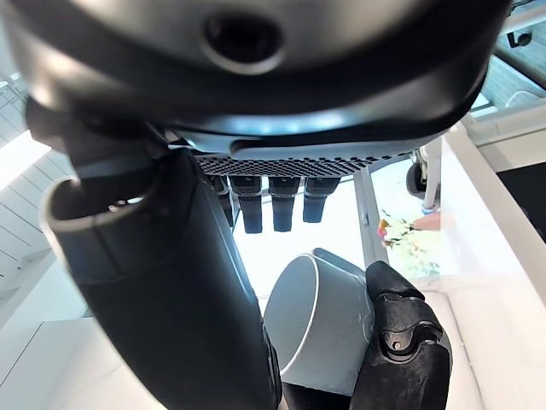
<question>What's the camera depth reading for point (x=502, y=20)? Use centimetres. A rough figure will do.</question>
<answer>4 cm</answer>
<question>What's the camera depth reading for point (x=207, y=303)? Use centimetres. A rough figure will do.</question>
<answer>6 cm</answer>
<question>What's the camera depth reading for point (x=216, y=311)? Use centimetres. A rough figure will do.</question>
<answer>6 cm</answer>
<question>What's the camera depth reading for point (x=153, y=84)? Use centimetres. A rough figure will do.</question>
<answer>4 cm</answer>
